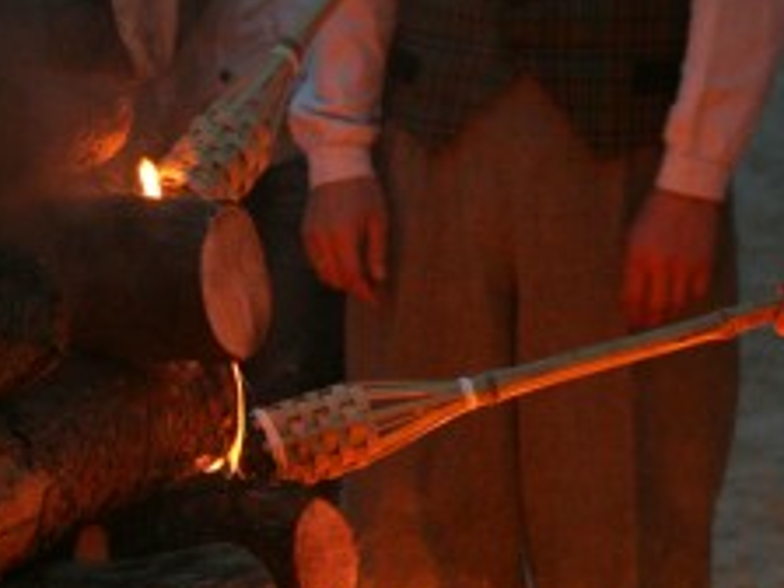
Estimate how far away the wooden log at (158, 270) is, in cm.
330.5
